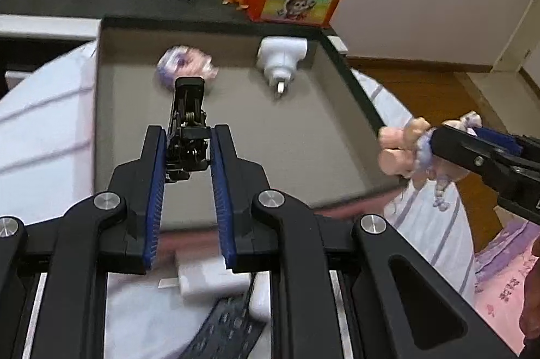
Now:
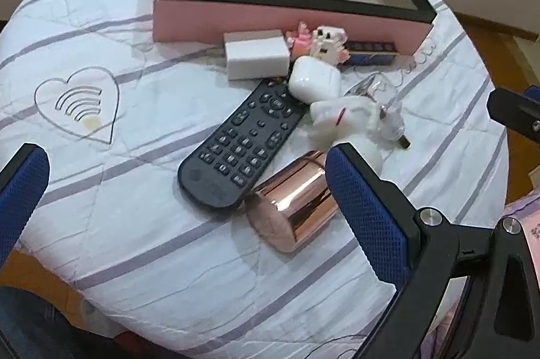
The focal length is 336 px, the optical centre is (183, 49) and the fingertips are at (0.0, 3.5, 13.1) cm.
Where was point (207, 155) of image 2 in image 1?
out of view
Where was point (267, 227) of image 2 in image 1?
out of view
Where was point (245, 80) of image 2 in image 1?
[201, 299]
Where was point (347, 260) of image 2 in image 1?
out of view
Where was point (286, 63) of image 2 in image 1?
[246, 284]
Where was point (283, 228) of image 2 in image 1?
out of view
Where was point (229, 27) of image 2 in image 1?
[182, 245]
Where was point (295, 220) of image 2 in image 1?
out of view
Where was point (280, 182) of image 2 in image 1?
out of view
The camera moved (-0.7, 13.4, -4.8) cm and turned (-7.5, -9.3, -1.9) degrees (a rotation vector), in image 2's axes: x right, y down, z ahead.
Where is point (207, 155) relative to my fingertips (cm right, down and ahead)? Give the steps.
Same point in image 1: out of view, so can't triangulate
Estimated depth ≈ 20.6 cm
Right of the camera ≈ 1.5 cm
Down from the camera ≈ 6.7 cm
From the fingertips = (right, down, depth) - fingertips = (1.5, 6.7, 20.6) - (0.0, 3.5, 13.1) = (1.5, 3.2, 7.5) cm
Between the fingers? no
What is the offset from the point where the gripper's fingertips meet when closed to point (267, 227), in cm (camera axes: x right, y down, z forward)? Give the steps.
Same point in image 1: out of view, so can't triangulate
Estimated depth ≈ 17.3 cm
Right of the camera ≈ 4.9 cm
Down from the camera ≈ 10.5 cm
From the fingertips = (right, down, depth) - fingertips = (4.9, 10.5, 17.3) - (0.0, 3.5, 13.1) = (4.9, 7.0, 4.2) cm
Between the fingers? no
